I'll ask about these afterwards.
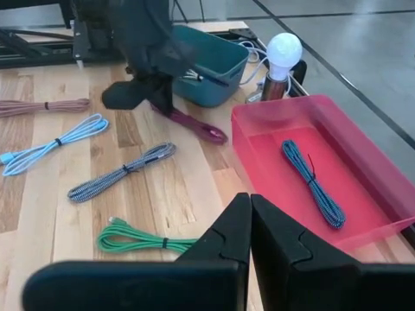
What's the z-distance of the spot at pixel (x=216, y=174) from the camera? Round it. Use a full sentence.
The range from the camera to the spot at pixel (x=216, y=174) is 0.44 m.
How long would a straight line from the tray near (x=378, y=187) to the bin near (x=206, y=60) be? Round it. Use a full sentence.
Measured in 3D, the distance from the tray near (x=378, y=187) to the bin near (x=206, y=60) is 0.43 m.
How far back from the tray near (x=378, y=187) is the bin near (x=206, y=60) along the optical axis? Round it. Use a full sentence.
From the viewpoint, the bin near (x=206, y=60) is farther than the tray near (x=378, y=187) by approximately 0.23 m.
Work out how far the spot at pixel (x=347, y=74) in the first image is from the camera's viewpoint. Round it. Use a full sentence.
Seen from the camera, the spot at pixel (x=347, y=74) in the first image lies at a depth of 2.47 m.
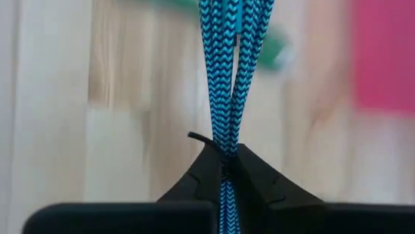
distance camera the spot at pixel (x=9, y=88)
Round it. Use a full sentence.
Along the camera's viewing axis, the spot at pixel (x=9, y=88) is 0.16 m out.
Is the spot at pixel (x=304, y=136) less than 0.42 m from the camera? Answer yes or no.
yes
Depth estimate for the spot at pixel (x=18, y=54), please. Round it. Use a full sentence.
The camera sees the spot at pixel (x=18, y=54) at a depth of 0.16 m.
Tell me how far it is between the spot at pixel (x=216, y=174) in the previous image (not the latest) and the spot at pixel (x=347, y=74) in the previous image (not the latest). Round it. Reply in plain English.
Straight-line distance, the spot at pixel (x=216, y=174) in the previous image (not the latest) to the spot at pixel (x=347, y=74) in the previous image (not the latest): 2.51 m.
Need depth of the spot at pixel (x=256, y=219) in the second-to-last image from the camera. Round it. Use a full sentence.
The depth at the spot at pixel (x=256, y=219) in the second-to-last image is 0.09 m.
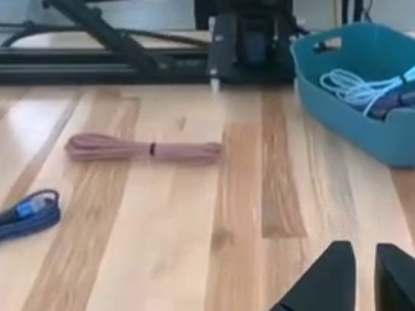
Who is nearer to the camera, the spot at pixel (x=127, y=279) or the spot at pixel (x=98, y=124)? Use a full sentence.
Looking at the spot at pixel (x=127, y=279) and the spot at pixel (x=98, y=124), what sits nearer the lens is the spot at pixel (x=127, y=279).
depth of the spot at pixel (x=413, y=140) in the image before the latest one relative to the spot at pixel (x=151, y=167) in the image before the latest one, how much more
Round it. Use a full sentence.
The depth of the spot at pixel (x=413, y=140) in the image before the latest one exceeds that of the spot at pixel (x=151, y=167) in the image before the latest one by 0.07 m.
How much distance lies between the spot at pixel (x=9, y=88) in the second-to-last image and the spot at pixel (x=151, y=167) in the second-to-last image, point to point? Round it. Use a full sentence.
As the crow flies, the spot at pixel (x=9, y=88) in the second-to-last image to the spot at pixel (x=151, y=167) in the second-to-last image is 0.11 m.
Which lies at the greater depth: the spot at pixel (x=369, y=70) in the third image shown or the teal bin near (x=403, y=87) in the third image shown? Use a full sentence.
Comparing how far the spot at pixel (x=369, y=70) in the third image shown and the teal bin near (x=403, y=87) in the third image shown are from the camera, the farther is the spot at pixel (x=369, y=70) in the third image shown.
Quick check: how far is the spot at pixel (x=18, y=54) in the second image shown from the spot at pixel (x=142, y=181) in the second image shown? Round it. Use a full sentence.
The distance from the spot at pixel (x=18, y=54) in the second image shown to the spot at pixel (x=142, y=181) in the second image shown is 0.12 m.
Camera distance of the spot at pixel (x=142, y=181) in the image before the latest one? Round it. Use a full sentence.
The distance between the lens and the spot at pixel (x=142, y=181) in the image before the latest one is 0.18 m.
